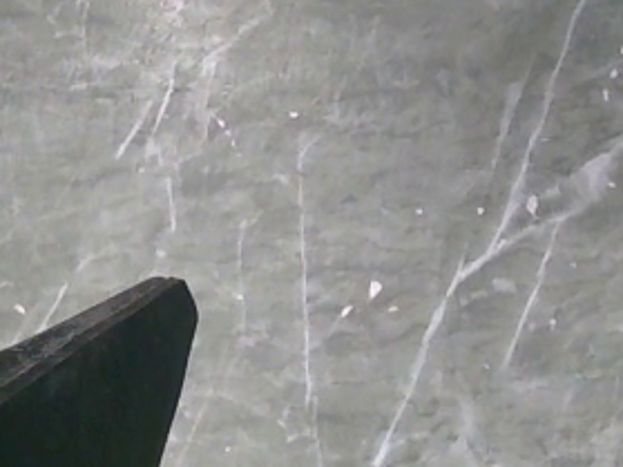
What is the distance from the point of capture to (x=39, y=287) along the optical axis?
1.099 ft

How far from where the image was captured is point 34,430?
0.111 meters

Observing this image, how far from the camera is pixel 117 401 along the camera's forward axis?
135 millimetres

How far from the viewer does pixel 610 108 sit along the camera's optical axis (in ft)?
1.066

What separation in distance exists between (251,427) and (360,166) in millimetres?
103

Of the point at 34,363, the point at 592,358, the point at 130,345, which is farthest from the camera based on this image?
the point at 592,358

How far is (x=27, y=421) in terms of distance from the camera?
10.9cm

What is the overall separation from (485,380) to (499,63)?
121mm

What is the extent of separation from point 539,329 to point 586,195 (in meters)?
0.054

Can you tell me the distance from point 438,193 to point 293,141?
5.8cm

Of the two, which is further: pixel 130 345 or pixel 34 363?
pixel 130 345

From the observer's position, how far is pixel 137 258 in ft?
1.093

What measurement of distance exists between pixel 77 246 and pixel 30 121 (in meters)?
0.049

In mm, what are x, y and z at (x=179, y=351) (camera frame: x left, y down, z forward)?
(22, 21, 160)

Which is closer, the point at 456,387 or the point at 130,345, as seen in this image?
the point at 130,345

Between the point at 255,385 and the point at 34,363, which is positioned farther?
the point at 255,385

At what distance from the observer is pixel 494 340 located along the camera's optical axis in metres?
0.322

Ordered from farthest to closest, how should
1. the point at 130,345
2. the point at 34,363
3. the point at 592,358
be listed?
1. the point at 592,358
2. the point at 130,345
3. the point at 34,363

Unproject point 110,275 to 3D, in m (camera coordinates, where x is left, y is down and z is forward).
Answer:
(0.071, 0.015, 0.334)

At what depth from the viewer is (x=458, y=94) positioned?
0.329 meters

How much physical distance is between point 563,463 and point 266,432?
11.0cm

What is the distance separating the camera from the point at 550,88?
32.7cm

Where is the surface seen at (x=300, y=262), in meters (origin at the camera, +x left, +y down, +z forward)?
(0.003, 0.010, 0.329)
